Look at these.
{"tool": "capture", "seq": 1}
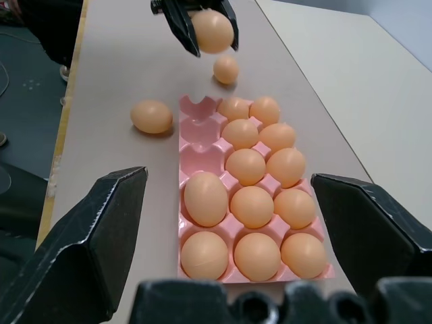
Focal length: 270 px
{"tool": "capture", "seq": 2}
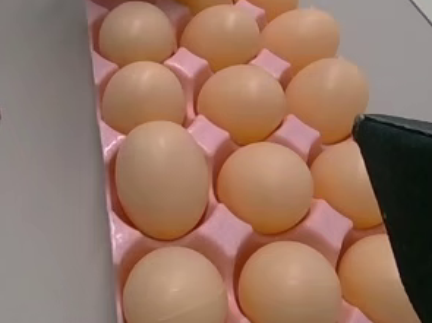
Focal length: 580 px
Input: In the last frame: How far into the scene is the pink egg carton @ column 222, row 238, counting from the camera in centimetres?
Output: About 23.8 cm
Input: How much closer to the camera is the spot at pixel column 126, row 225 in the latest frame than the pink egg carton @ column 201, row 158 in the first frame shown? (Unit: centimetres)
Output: 5.8 cm
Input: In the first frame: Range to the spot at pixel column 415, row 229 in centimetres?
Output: About 6.1 cm
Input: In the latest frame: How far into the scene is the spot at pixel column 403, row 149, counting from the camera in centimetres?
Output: About 9.4 cm
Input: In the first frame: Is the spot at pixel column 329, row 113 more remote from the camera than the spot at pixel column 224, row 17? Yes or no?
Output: Yes
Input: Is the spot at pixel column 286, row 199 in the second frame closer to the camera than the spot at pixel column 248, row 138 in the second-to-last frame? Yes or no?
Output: Yes
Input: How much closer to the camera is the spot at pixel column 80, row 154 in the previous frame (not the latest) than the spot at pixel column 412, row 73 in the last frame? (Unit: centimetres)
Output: 9.8 cm
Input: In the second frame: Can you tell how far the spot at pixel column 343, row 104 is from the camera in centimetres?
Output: About 29.0 cm
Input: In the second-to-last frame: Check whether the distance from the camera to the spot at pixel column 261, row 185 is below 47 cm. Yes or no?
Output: Yes
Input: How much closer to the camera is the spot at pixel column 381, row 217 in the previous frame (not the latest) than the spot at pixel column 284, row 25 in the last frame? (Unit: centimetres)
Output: 25.2 cm
